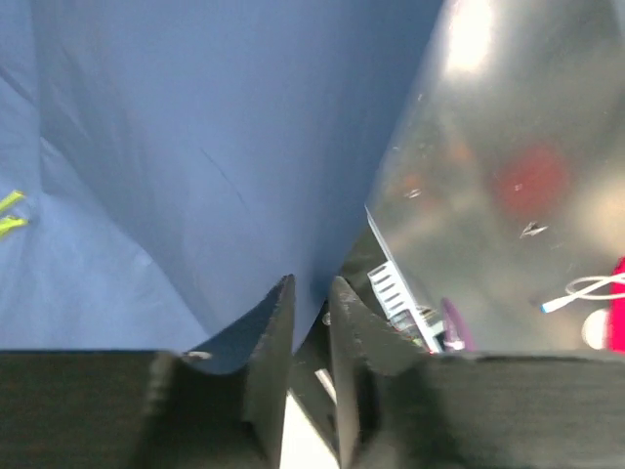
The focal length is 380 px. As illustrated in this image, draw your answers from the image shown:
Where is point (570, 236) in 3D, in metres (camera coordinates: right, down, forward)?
(0.283, -0.004, 0.418)

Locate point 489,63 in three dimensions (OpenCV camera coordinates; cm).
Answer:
(16.7, -16.9, 36.2)

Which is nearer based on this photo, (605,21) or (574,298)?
(605,21)

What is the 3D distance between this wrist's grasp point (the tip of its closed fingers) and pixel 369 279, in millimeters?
247

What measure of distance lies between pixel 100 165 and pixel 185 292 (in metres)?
0.135

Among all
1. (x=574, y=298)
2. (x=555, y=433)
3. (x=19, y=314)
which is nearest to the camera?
(x=555, y=433)

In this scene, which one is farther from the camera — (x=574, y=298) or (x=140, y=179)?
(x=574, y=298)

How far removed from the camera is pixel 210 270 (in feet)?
1.146

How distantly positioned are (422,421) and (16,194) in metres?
0.391

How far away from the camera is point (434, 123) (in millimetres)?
368

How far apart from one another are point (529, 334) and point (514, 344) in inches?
0.84

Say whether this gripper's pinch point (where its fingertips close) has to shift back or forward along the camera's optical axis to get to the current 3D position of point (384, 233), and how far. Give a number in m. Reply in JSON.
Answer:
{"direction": "forward", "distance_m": 0.236}

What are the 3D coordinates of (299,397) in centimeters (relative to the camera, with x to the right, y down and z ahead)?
(-1.6, 17.0, 41.4)

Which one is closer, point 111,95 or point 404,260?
point 111,95

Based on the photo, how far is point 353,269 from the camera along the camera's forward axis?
0.383 meters

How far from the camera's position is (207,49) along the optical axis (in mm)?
296

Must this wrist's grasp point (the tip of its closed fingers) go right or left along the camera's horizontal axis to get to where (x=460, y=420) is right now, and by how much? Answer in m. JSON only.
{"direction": "right", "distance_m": 0.018}

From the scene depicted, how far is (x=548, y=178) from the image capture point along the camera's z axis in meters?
0.398

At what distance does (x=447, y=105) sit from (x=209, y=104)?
0.221 meters

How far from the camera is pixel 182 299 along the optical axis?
14.46 inches

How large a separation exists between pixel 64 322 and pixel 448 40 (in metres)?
0.445

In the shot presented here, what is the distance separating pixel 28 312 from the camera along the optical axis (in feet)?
1.151

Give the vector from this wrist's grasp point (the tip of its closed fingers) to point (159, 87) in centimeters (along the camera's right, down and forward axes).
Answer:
(-12.3, -14.0, 15.6)

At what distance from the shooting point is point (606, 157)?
403 mm

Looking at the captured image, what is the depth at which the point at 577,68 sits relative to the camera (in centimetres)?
37.6

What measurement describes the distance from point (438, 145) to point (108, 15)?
30.2 cm

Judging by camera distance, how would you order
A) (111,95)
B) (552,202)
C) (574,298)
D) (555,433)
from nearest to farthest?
(555,433) < (111,95) < (552,202) < (574,298)
